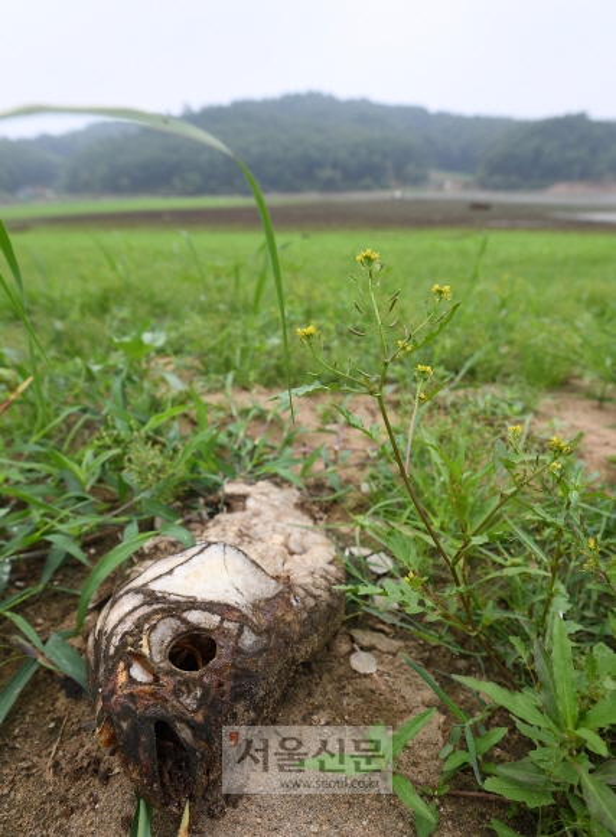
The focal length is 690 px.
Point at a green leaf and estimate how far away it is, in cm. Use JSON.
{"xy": [564, 674], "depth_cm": 33.2}
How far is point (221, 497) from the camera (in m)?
0.534
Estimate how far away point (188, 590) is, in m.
0.392
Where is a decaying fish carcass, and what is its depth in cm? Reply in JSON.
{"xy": [209, 641], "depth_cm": 39.3}
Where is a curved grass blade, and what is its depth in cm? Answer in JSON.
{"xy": [67, 660], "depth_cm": 42.9}
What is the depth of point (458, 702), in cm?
42.1
